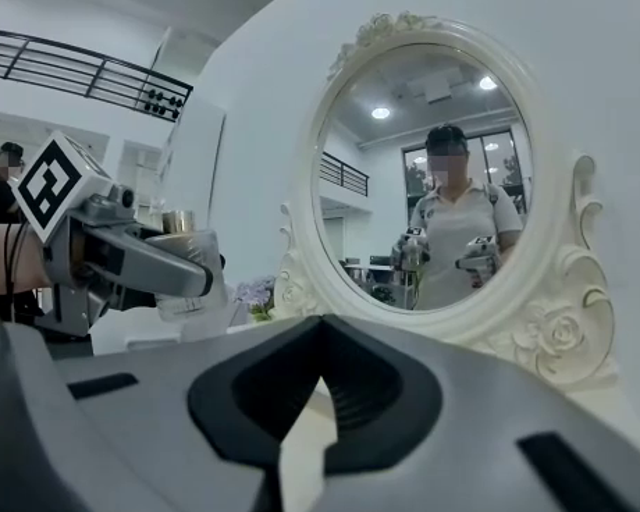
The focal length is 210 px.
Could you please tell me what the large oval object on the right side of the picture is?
A mirror
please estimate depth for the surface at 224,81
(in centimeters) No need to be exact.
125
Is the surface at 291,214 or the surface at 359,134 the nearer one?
surface at 359,134
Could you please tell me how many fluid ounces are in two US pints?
32 US fluid ounces
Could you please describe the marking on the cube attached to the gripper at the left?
It has a black and white square marker pattern, like a fiducial tag.
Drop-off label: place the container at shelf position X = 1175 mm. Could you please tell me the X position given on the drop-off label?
The label gives an X position of 1175 mm.
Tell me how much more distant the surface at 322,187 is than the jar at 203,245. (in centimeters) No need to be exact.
34
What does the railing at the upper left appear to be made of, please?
Dark metal
